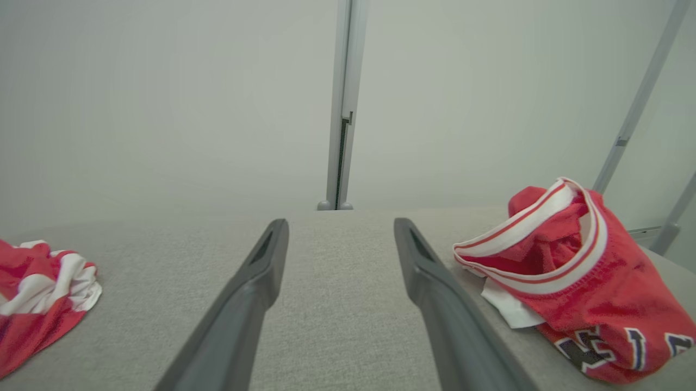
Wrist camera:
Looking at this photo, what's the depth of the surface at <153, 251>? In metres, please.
0.316 m.
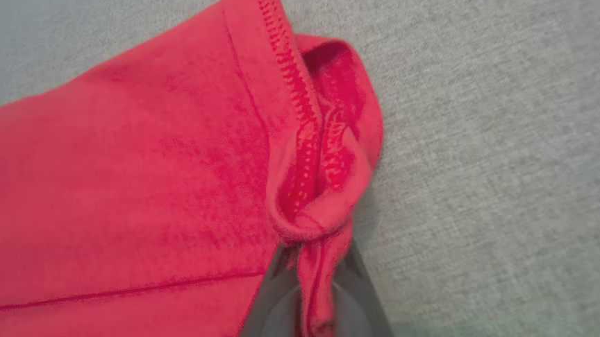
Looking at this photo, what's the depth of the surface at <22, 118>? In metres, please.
0.129 m.
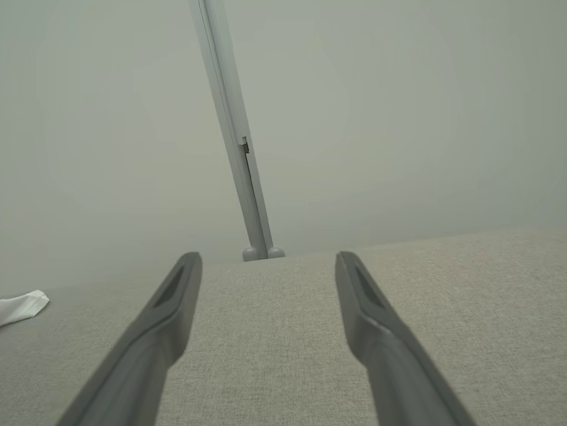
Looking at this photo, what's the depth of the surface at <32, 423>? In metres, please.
0.238 m.
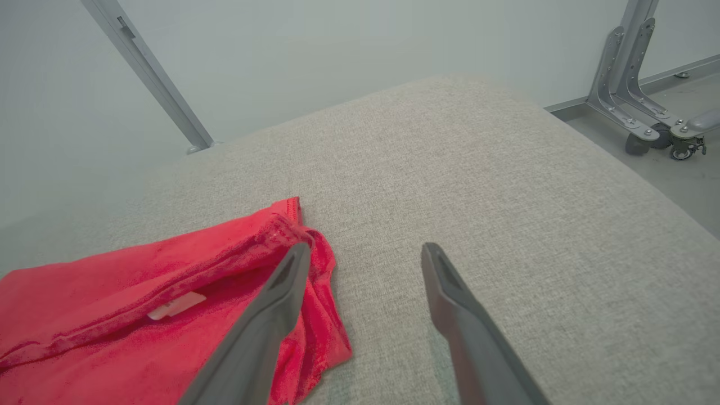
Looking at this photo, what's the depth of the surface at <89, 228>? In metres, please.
0.264 m.
